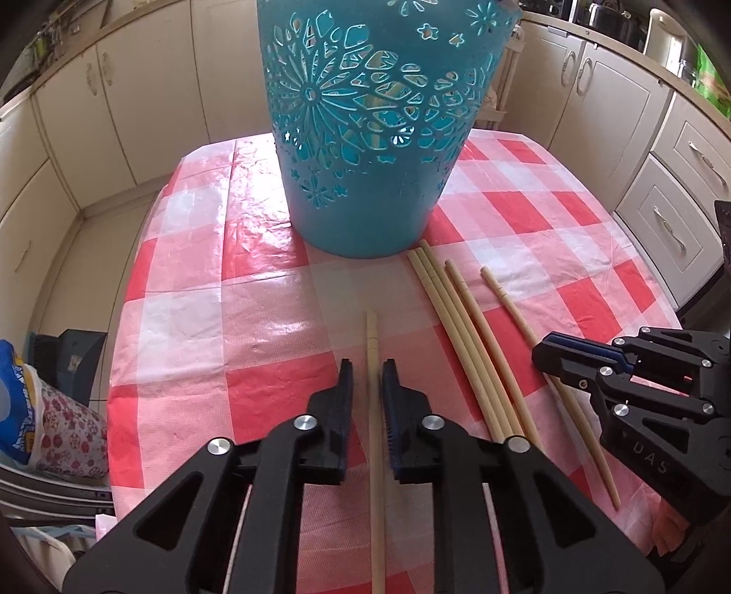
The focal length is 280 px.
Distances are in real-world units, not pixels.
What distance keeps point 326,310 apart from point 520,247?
15.5cm

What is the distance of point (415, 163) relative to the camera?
115mm

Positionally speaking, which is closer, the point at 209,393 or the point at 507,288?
the point at 209,393

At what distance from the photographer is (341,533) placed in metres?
0.087

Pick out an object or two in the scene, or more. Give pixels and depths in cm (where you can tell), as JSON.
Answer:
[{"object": "red-checked table", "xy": [205, 274], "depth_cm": 15.4}, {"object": "printed bag", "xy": [27, 411]}, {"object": "teal cut-out basket", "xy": [366, 137], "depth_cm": 10.1}]

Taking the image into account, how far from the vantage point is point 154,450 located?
3.64 inches

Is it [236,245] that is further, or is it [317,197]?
[236,245]

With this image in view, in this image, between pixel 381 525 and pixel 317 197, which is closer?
pixel 381 525

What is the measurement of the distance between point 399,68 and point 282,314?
0.416 feet

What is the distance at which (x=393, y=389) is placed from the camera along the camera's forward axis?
100 mm

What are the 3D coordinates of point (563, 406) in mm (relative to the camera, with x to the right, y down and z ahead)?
(116, 64, 124)

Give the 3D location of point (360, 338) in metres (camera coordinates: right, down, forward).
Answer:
(-0.002, 0.021, 0.142)

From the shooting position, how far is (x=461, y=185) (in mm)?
234

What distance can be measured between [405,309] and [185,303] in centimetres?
12.8

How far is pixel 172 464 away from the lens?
9.1 centimetres

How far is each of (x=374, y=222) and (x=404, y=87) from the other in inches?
2.99

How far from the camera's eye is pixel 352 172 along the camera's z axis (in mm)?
118

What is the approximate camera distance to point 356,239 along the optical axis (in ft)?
0.520
